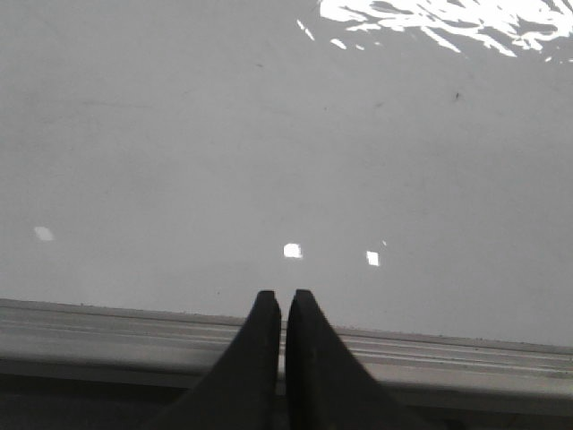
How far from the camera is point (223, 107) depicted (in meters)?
0.159

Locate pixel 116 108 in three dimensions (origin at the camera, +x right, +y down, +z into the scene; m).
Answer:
(-0.060, -0.031, 0.157)

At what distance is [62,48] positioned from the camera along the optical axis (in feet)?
0.516

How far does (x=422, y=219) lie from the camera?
160 millimetres

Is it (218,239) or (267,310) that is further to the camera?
(218,239)

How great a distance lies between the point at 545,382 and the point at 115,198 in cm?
16.3

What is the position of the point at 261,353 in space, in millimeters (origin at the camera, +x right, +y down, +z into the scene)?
(-5, 29, 82)

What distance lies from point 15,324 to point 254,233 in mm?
83

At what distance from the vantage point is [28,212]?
153 mm

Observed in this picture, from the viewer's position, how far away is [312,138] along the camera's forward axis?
160mm

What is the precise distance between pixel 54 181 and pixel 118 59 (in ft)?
0.159

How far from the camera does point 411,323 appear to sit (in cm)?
15.8

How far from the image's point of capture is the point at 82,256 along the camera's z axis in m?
0.154

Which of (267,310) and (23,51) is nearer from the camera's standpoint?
(267,310)

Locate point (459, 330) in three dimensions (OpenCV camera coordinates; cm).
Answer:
(6.1, 4.7, 15.8)

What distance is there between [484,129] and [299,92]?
0.069 metres

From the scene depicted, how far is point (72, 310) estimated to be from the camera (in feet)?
0.489

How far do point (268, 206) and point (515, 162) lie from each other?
3.60 inches

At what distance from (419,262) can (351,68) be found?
7.5 cm

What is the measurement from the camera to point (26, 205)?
154 millimetres
